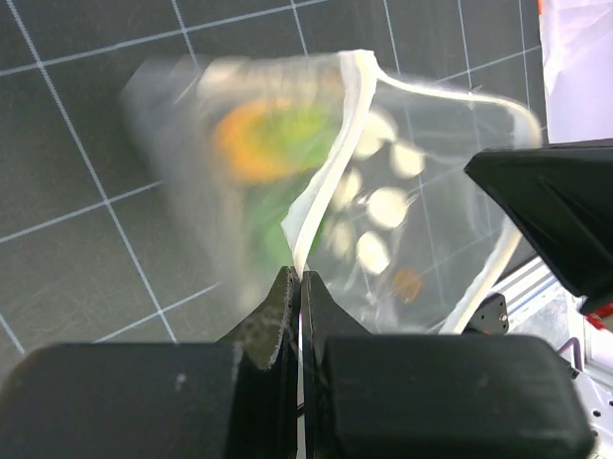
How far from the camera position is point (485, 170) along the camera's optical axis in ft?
0.638

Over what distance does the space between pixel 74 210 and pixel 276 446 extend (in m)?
0.304

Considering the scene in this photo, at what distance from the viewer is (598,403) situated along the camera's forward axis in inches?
14.88

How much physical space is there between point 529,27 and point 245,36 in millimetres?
387

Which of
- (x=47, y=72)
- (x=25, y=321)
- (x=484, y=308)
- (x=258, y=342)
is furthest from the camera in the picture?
(x=484, y=308)

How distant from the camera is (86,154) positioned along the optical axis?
303mm

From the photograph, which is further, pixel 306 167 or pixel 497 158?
pixel 306 167

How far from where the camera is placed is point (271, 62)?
35.4 cm

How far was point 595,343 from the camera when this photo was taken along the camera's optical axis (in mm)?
686

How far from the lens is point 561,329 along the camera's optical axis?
0.663 m

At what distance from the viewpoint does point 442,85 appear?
448mm

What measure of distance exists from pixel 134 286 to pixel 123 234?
4.6cm

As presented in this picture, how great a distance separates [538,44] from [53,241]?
60.3 centimetres

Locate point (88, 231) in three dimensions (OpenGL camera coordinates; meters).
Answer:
(-0.176, -0.002, -0.313)

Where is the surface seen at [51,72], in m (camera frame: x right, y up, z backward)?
(-0.187, 0.115, -0.283)

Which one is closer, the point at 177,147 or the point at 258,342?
the point at 258,342

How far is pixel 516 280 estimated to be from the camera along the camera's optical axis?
22.85 inches
